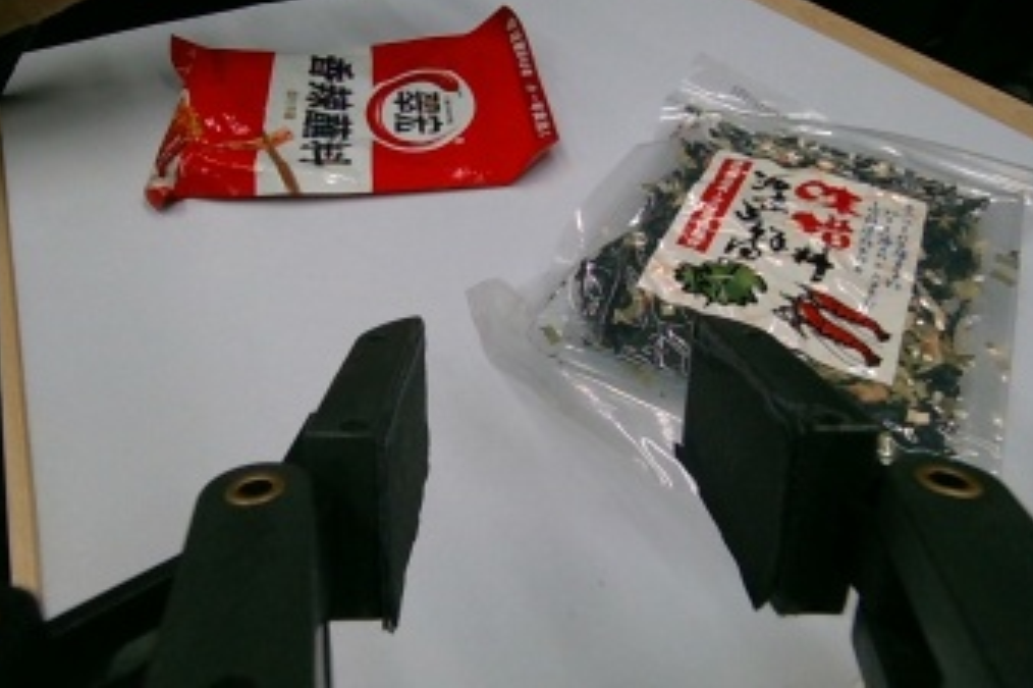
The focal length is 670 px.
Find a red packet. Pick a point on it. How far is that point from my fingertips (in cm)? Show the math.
Where the fingertips would meet: at (552, 360), depth ≈ 11.2 cm
Red packet: at (408, 114), depth ≈ 38.5 cm
Ahead = object depth − fingertip depth = 38.5 − 11.2 = 27.3 cm
Right of the fingertips ≈ -6.2 cm
Down from the fingertips ≈ -12.6 cm
Total distance = √(ahead² + right² + down²) = √(27.3² + (-6.2)² + (-12.6)²) = 30.7 cm
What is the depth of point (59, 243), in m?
0.318
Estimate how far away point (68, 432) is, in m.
0.247
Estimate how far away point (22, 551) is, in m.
0.218
